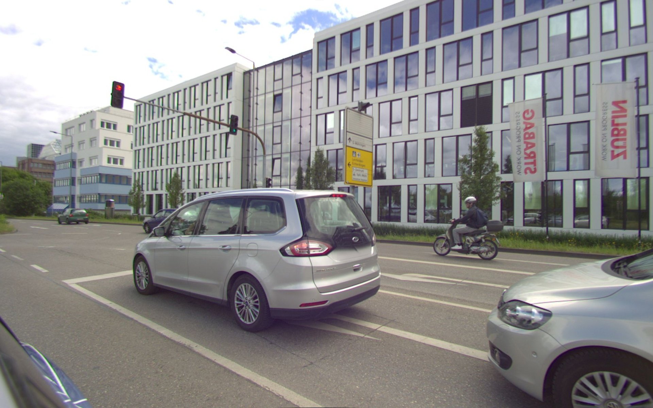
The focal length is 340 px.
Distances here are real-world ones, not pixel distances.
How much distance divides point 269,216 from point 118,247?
36.2 feet

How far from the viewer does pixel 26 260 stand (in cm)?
969

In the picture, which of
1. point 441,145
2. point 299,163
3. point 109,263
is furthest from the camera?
point 299,163

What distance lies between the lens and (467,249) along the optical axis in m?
9.34

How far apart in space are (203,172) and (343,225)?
42490 mm

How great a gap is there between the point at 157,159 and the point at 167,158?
2606 mm

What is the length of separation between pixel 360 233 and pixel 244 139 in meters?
39.6

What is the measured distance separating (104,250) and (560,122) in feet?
84.1

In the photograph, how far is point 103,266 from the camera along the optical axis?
8.64 m

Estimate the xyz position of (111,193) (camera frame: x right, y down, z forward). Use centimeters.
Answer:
(-4035, -173, 6514)

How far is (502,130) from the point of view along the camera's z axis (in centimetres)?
2347

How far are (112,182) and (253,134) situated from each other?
59.4 m

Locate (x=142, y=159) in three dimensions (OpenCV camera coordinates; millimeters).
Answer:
(-27914, -6488, 52903)

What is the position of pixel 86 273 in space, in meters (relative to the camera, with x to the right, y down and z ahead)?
(-5.35, 1.56, 7.72)

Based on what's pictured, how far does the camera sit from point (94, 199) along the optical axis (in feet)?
210

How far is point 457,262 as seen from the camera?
8.65 meters

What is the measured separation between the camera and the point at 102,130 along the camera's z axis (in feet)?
223

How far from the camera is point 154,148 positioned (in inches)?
1998

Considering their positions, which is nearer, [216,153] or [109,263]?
[109,263]

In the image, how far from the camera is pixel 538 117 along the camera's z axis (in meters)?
16.7

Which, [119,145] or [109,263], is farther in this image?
[119,145]

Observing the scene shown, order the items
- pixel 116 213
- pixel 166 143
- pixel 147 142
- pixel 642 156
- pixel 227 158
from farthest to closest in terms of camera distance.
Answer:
pixel 116 213 > pixel 147 142 > pixel 166 143 > pixel 227 158 > pixel 642 156

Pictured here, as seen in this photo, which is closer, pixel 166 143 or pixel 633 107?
pixel 633 107
